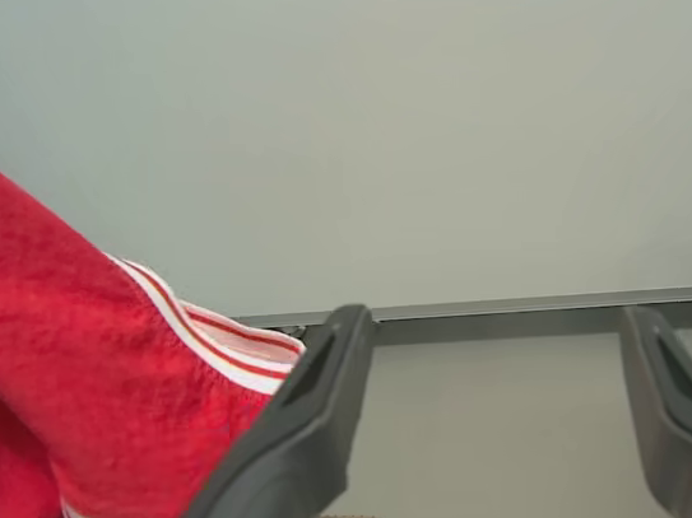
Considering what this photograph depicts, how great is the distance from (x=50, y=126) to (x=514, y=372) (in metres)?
0.569

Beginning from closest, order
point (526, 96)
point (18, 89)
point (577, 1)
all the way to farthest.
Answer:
1. point (577, 1)
2. point (526, 96)
3. point (18, 89)

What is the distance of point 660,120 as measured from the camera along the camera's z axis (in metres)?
0.550

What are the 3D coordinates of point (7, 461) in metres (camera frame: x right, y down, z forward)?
(-0.105, 0.064, 0.216)

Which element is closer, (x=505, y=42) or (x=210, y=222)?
(x=505, y=42)

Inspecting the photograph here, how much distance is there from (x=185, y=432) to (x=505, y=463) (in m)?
0.485

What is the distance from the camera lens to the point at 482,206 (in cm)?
64.9

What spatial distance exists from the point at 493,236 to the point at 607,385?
0.694ft

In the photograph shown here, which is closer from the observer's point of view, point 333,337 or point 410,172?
point 333,337

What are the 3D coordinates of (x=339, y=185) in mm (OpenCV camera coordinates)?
(-4, -78, 677)

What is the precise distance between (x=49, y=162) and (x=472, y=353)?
0.522 meters

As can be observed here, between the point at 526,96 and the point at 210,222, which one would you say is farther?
the point at 210,222

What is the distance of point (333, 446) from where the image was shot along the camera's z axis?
8.7 cm

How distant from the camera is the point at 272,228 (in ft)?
2.404

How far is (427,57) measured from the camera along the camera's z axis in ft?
1.891

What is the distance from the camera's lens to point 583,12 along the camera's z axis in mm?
518

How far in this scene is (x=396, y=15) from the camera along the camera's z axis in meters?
0.562

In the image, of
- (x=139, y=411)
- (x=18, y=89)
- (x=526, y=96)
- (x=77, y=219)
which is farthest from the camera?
(x=77, y=219)

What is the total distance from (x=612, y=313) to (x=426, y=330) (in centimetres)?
24.4

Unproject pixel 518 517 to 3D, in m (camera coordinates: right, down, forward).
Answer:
(0.160, 0.244, 0.562)

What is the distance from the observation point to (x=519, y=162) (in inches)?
24.09

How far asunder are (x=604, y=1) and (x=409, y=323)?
0.477m

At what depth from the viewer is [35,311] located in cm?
20.4
